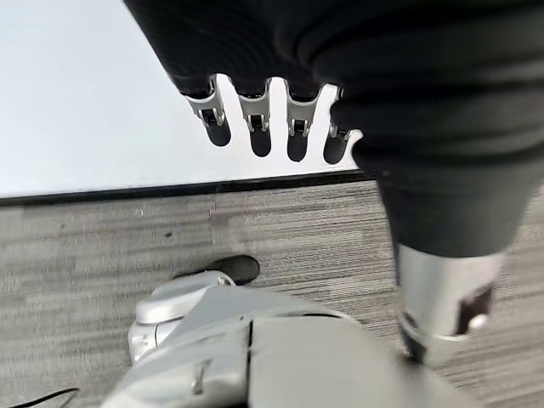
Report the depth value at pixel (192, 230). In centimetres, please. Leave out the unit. 59.5
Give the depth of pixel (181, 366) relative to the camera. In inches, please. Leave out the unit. 3.5
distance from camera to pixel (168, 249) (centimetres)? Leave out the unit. 58.1
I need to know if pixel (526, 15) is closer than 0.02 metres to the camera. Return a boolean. False
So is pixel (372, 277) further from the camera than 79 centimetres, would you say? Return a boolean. False
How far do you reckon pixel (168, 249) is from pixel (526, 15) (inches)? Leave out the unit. 24.3
